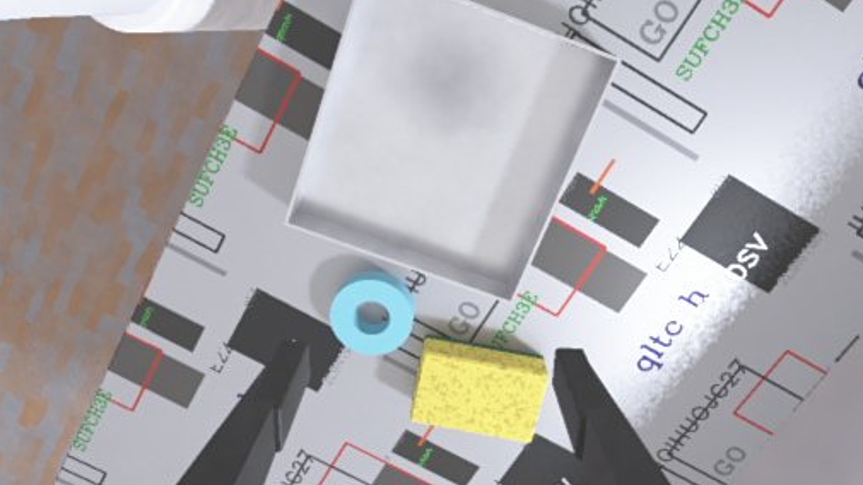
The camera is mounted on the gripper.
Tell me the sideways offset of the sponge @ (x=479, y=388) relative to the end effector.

Right: 0.036 m

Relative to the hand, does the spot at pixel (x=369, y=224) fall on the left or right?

Left

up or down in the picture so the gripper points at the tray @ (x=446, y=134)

Up

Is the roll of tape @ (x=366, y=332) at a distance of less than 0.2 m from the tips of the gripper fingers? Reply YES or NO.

NO

